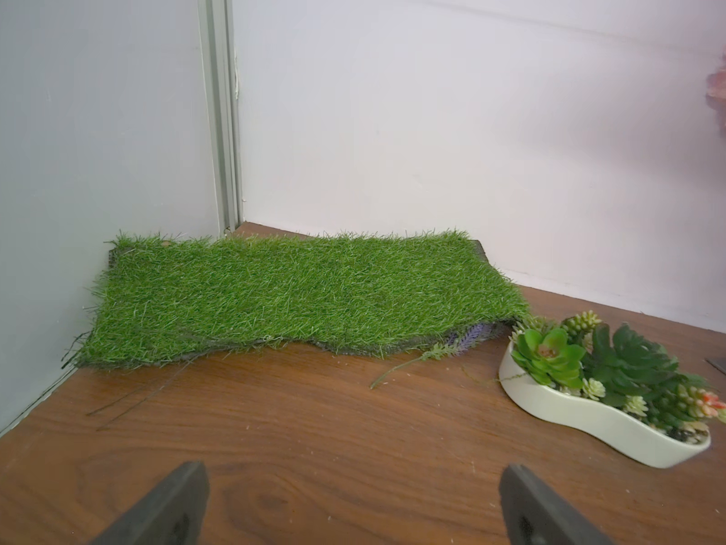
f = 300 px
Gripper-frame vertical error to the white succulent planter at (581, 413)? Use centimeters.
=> 12.3 centimeters down
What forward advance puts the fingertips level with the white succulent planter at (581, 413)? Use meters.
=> 0.136 meters
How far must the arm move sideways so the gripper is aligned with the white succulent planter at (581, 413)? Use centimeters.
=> 20.7 centimeters to the right
